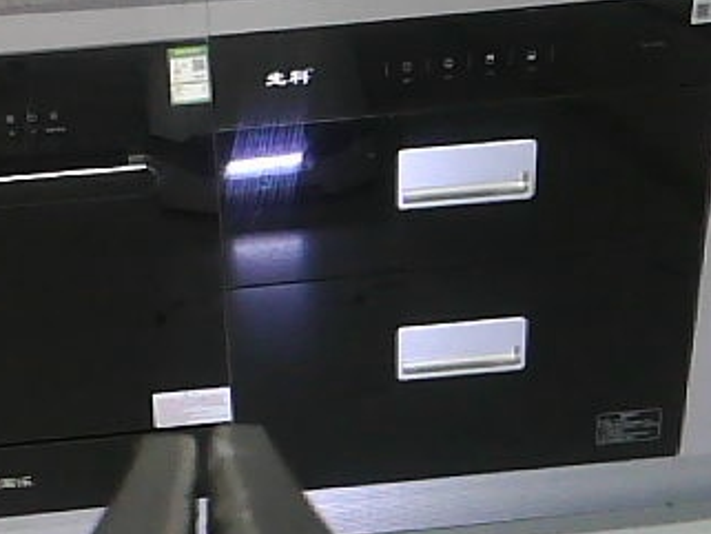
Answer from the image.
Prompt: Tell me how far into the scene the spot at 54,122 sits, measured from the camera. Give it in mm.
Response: 1197

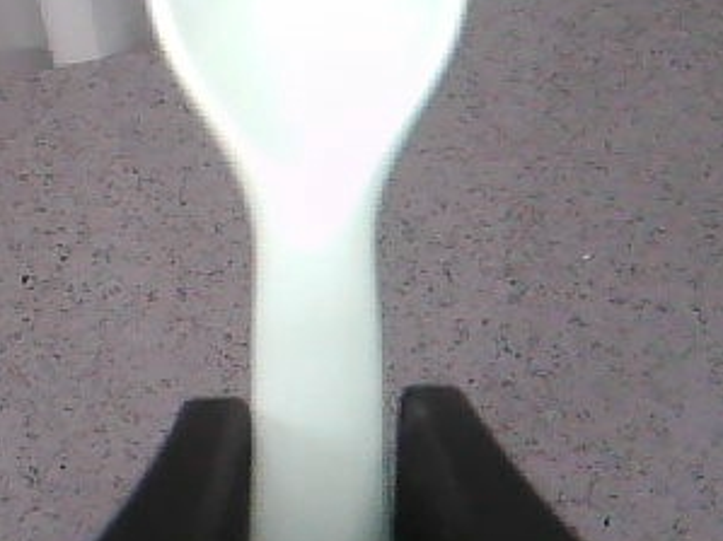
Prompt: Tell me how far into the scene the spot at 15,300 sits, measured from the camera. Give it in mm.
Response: 548

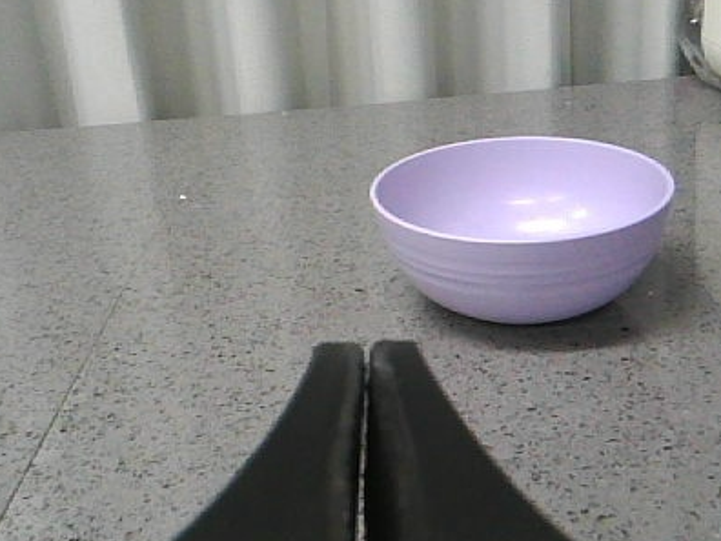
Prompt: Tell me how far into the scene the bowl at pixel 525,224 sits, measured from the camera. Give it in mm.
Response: 464

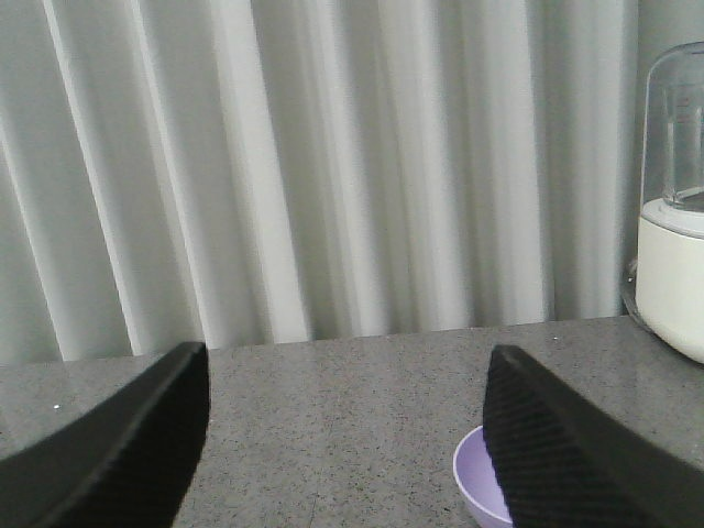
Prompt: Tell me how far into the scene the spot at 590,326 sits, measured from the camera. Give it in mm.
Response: 794

